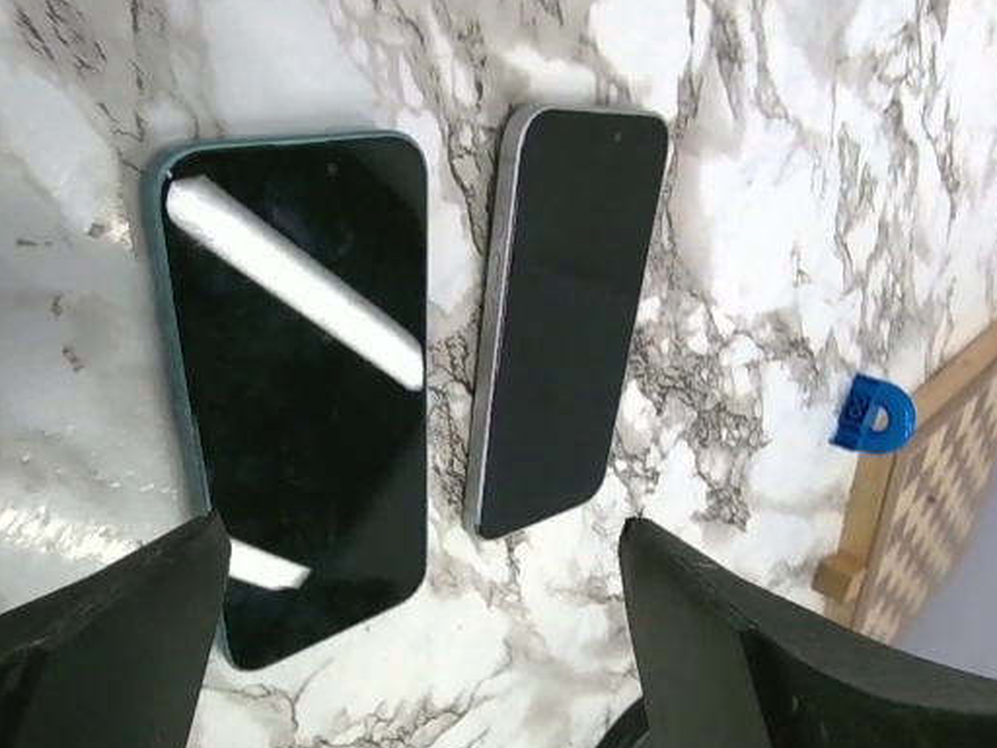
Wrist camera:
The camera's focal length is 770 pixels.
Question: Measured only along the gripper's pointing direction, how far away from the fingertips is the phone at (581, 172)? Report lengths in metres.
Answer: 0.131

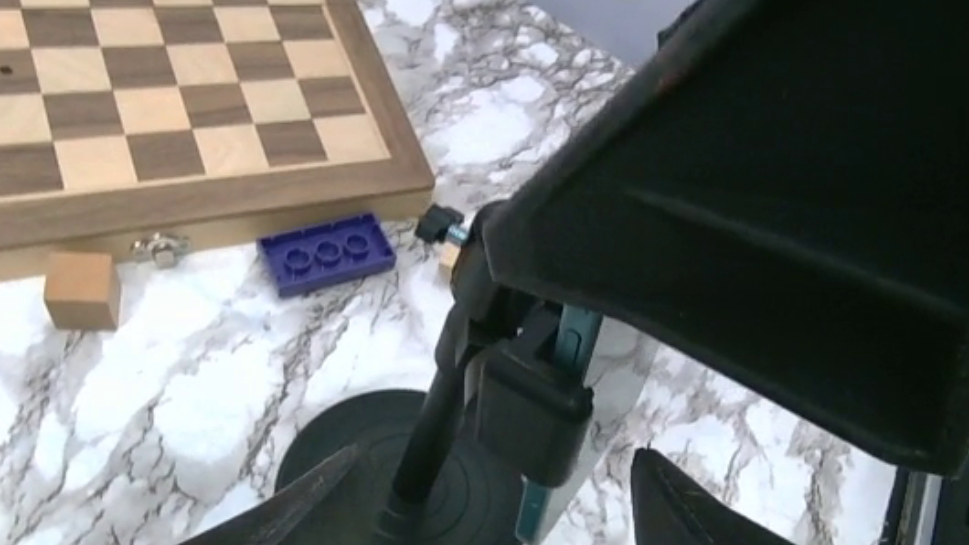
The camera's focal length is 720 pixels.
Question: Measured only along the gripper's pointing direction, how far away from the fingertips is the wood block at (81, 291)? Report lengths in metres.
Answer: 0.143

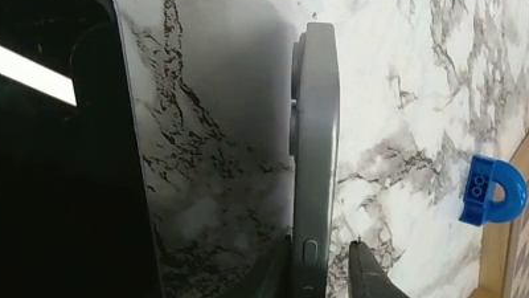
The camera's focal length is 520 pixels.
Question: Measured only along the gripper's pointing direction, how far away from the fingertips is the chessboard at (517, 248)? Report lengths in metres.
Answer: 0.174

